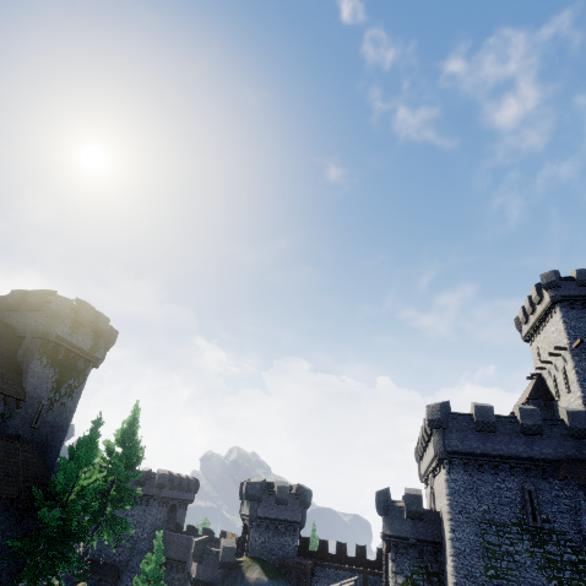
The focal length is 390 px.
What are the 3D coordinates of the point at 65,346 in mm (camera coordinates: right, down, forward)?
(-18711, 4393, 31765)

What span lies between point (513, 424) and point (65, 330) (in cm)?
3544

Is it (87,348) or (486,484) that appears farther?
(87,348)

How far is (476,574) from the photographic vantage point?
25.7 metres

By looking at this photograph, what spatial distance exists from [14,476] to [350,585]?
21.8 m

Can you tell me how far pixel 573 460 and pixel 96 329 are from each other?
1506 inches

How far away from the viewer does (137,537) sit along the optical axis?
160 feet

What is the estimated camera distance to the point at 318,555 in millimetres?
41269

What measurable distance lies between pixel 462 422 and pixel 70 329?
32077mm

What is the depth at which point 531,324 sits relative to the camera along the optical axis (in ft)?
146

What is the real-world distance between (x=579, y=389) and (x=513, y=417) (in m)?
10.4

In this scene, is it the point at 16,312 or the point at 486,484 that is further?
the point at 16,312

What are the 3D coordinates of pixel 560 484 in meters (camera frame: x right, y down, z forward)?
(18.14, 13.04, 27.11)

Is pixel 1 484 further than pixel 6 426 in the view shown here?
No

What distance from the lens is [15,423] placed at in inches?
1100

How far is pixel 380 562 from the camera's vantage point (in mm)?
39947

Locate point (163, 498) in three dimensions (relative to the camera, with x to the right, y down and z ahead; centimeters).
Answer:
(-1719, 2718, 5155)

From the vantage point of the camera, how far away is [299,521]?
40.7 meters

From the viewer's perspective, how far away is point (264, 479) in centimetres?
4140

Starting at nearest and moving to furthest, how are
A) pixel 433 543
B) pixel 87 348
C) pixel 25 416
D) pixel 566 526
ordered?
pixel 566 526
pixel 25 416
pixel 433 543
pixel 87 348

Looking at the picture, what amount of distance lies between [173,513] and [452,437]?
43842mm

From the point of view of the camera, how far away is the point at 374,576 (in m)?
38.7

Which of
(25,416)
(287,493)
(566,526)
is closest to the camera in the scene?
(566,526)
